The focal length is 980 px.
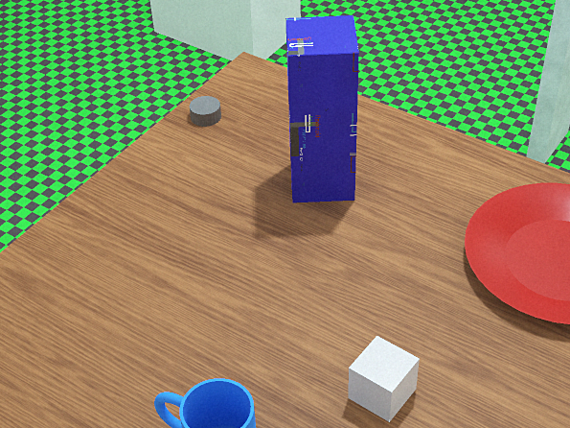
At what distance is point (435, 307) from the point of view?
1.065 m

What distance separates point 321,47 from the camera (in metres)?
1.054

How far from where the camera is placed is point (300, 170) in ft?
3.795

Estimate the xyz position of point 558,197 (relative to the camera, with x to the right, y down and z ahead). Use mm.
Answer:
(327, -20, 1165)

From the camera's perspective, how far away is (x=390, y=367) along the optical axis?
3.103 ft

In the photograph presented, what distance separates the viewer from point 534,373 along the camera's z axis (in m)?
0.996

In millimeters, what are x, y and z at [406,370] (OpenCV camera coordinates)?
(118, 152, 942)

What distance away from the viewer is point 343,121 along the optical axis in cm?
110.8

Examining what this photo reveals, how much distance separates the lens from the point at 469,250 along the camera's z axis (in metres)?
1.098

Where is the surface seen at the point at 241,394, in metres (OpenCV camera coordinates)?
(-0.040, 0.168, 0.907)

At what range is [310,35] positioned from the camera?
107.2 cm

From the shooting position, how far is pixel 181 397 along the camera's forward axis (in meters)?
0.905

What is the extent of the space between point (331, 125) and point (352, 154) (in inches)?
1.96

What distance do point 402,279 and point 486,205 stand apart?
0.475ft
